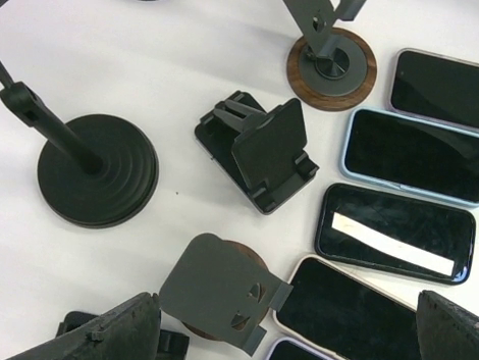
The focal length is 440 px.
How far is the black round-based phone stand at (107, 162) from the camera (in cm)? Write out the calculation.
Real size ≈ 11.0 cm
Edge pixels: (57, 213), (140, 130)
Size in pixels = √((140 - 57)² + (213 - 130)²) = 117 px
Depth = focal length × real size / size in pixels = 440 × 11.0 / 117 = 41.4 cm
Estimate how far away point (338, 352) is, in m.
0.400
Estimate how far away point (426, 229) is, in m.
0.426
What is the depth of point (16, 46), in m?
0.448
